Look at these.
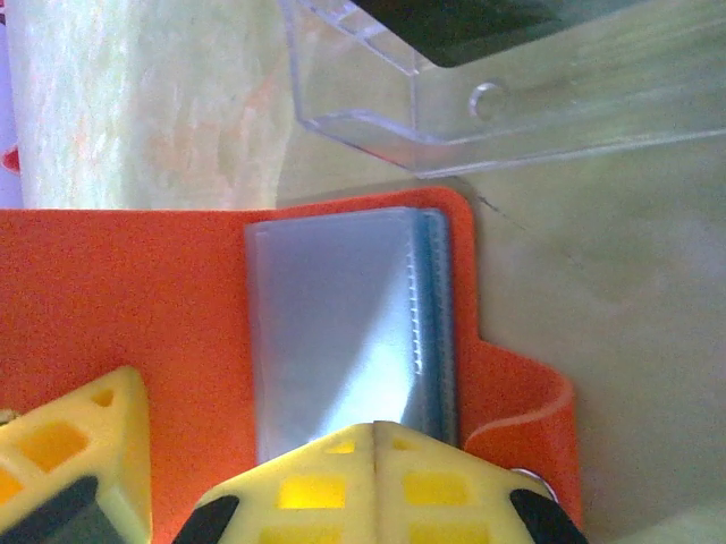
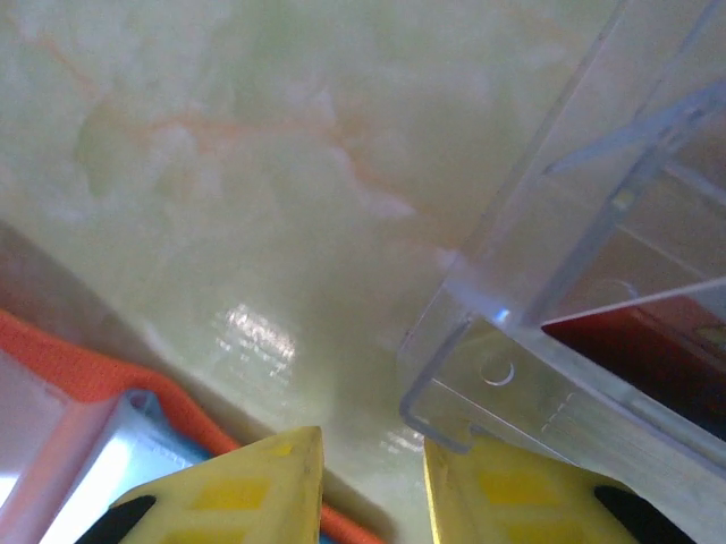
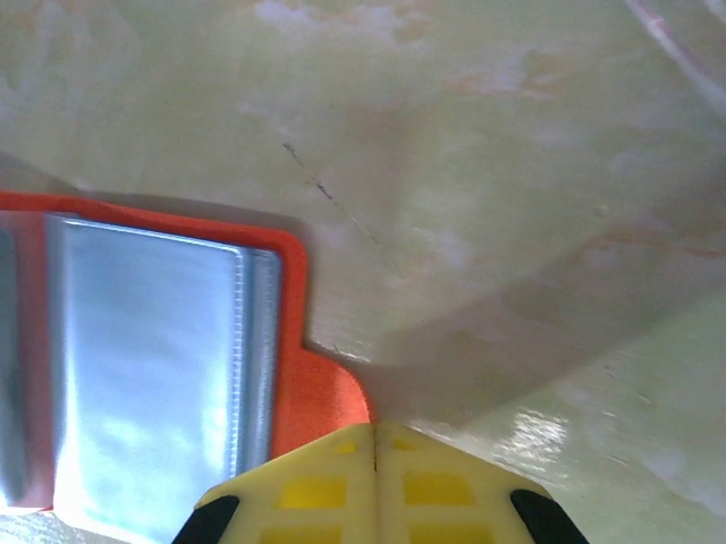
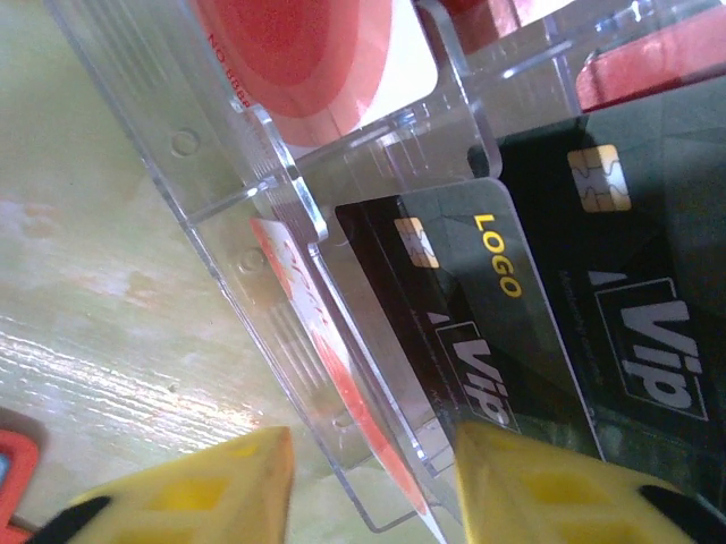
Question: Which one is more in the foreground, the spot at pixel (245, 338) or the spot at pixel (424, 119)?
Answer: the spot at pixel (424, 119)

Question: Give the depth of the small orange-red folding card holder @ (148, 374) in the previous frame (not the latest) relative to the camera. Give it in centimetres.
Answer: around 12.6 centimeters

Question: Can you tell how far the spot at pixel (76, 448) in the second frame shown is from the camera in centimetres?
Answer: around 10.1 centimeters

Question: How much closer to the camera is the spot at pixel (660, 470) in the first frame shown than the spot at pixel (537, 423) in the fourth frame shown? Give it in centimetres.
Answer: 2.1 centimeters

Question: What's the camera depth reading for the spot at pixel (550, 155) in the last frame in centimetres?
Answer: around 7.3 centimeters

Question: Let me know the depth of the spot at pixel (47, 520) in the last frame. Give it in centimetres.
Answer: around 13.3 centimeters

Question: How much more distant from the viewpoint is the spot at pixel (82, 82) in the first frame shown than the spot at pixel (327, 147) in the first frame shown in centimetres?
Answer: around 15.8 centimeters

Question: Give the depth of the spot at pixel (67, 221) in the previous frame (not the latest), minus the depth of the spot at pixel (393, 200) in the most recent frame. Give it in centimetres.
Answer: 3.8 centimeters

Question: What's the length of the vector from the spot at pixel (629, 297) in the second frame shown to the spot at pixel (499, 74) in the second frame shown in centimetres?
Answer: around 5.0 centimeters

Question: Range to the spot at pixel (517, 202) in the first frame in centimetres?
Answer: around 8.0 centimeters

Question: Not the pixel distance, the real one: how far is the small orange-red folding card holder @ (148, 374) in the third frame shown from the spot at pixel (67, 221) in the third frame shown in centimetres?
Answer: around 4.9 centimeters

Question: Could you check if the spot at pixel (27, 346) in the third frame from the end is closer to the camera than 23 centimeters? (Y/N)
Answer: Y

